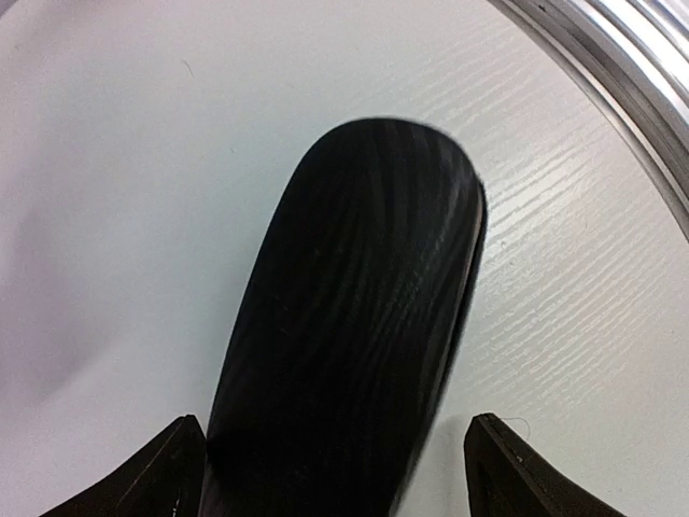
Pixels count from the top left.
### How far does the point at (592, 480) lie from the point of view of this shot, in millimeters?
97 millimeters

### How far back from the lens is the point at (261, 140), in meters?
0.148 meters

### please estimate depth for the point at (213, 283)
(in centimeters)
13.9 centimeters

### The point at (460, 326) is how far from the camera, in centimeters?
11.8 centimeters

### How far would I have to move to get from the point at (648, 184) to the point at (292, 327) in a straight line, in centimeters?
15.6 centimeters

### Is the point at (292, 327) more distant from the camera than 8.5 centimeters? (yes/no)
Yes

